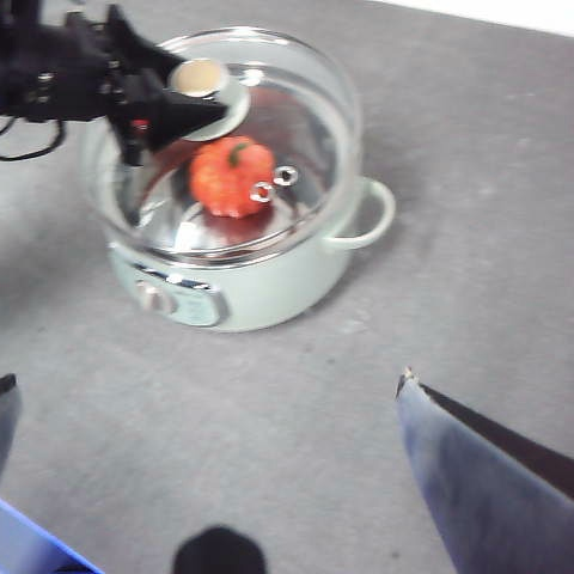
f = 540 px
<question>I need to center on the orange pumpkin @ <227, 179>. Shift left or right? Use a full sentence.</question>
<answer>In the photo, the orange pumpkin @ <227, 179> is found to the right of the gripper.</answer>
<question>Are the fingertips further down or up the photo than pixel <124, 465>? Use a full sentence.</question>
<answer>The fingertips are further up in the photo.</answer>
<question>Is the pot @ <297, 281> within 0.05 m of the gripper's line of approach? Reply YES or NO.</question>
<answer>NO.</answer>
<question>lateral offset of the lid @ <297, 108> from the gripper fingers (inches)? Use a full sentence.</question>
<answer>Taken left-right from the claw, the lid @ <297, 108> is located 3.3 in right.</answer>
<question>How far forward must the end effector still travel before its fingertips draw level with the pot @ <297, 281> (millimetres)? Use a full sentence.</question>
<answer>Measured along the approach axis, the fingertips are short of the pot @ <297, 281> by 314 mm.</answer>
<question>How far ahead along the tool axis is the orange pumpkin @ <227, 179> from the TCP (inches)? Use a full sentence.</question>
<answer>The fingertips would draw level with the orange pumpkin @ <227, 179> after a forward move of 15.5 in.</answer>
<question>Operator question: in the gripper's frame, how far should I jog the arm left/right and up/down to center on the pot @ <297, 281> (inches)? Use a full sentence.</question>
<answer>The sideways and vertical offset from the gripper's axis to the pot @ <297, 281> is 2.9 in right and 3.6 in down.</answer>
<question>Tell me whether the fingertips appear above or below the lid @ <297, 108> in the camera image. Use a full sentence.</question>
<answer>The fingertips appear below the lid @ <297, 108> in the camera image.</answer>
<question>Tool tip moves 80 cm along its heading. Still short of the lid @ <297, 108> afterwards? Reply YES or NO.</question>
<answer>NO.</answer>
